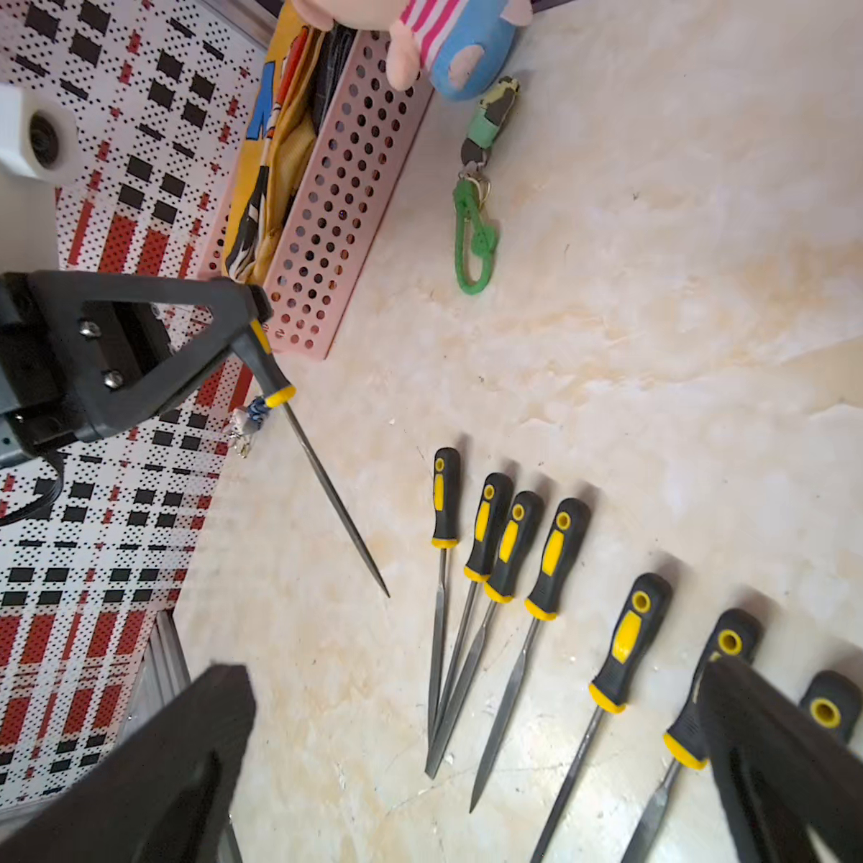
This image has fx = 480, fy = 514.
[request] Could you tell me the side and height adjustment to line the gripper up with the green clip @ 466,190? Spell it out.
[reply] Zero centimetres to the left, seven centimetres up
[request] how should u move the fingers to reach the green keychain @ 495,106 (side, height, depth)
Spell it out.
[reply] Two centimetres to the right, twelve centimetres up, thirty-four centimetres forward
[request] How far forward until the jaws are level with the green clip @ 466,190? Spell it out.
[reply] Thirty-four centimetres
